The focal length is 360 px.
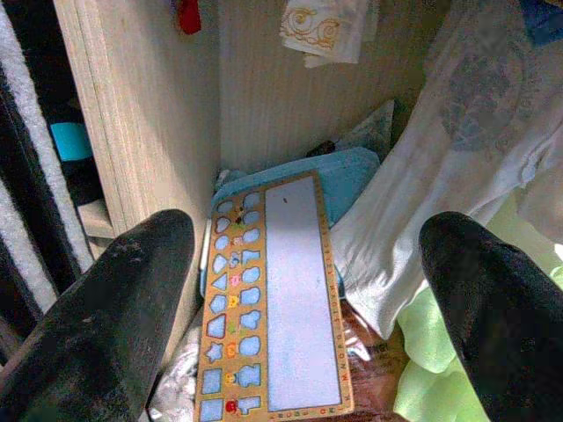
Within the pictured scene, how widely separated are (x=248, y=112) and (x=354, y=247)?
301 mm

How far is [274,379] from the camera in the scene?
443mm

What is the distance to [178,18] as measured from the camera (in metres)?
0.377

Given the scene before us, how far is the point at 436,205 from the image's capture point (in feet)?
1.369

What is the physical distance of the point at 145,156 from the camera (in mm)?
359

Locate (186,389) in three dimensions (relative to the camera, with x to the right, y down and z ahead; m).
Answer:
(-0.130, 0.240, 0.475)

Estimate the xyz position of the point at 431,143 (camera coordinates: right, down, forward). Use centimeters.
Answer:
(18.0, -8.2, 43.7)

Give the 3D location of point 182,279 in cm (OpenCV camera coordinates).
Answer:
(-2.7, 1.8, 9.4)

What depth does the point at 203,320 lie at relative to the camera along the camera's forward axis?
0.528m

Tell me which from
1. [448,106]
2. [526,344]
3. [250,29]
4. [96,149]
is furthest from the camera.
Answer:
[250,29]

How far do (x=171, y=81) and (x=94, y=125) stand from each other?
142 mm

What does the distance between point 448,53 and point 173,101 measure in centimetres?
33.5

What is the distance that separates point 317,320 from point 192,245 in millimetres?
394

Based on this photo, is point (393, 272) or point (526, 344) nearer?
point (526, 344)

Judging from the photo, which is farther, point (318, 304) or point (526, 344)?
point (318, 304)

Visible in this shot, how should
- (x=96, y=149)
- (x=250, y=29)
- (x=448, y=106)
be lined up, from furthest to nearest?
1. (x=250, y=29)
2. (x=448, y=106)
3. (x=96, y=149)

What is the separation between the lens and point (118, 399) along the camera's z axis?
6.0cm

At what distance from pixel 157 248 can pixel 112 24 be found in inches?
10.39

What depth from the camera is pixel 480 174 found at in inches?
14.10

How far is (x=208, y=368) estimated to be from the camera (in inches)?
18.99

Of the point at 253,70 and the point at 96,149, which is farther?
the point at 253,70

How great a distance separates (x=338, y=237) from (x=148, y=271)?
476 millimetres

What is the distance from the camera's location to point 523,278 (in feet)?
0.213
